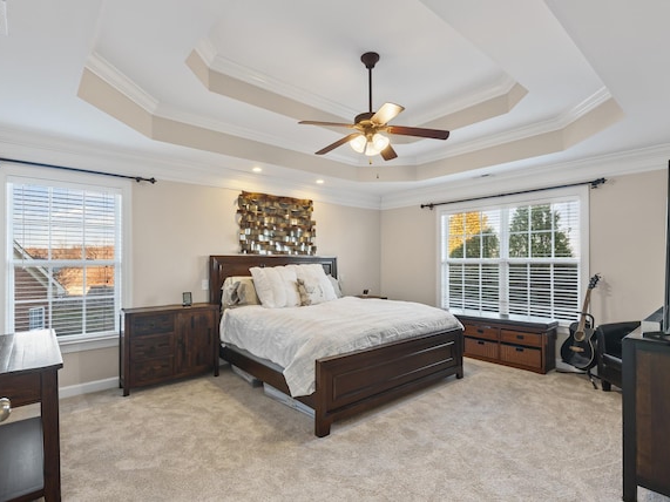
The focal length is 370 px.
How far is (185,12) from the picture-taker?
7.11 feet

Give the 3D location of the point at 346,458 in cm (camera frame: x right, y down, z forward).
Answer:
(8, 136, 243)

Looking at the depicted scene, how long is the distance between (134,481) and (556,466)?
258 centimetres

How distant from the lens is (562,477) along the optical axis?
2.24 meters

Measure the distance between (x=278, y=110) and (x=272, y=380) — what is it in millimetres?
2533

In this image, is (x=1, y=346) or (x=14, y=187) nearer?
(x=1, y=346)

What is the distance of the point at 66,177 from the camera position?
3.42 meters

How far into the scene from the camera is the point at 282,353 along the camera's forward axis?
3.06 meters

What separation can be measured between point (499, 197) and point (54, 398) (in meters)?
4.97

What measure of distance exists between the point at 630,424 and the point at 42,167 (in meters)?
4.77

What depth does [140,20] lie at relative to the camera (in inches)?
87.3

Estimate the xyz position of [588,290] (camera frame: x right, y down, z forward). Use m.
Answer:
(2.73, 0.42, 4.07)

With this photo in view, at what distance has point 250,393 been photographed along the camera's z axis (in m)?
3.51

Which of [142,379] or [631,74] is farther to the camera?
[142,379]

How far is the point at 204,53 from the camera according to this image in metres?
2.88

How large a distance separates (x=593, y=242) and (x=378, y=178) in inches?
105

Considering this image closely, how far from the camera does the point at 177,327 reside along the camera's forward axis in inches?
148

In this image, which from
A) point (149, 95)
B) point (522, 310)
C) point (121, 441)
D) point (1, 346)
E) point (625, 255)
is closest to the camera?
point (1, 346)

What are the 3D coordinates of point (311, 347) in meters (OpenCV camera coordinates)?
(-0.18, 0.75, 2.83)

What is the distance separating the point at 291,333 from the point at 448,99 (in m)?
2.82

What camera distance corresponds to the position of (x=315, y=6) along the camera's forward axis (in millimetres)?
2419

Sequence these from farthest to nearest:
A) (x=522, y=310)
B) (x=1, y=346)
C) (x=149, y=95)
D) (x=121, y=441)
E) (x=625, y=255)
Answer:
(x=522, y=310) > (x=625, y=255) > (x=149, y=95) > (x=121, y=441) > (x=1, y=346)

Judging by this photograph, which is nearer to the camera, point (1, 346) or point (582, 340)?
point (1, 346)
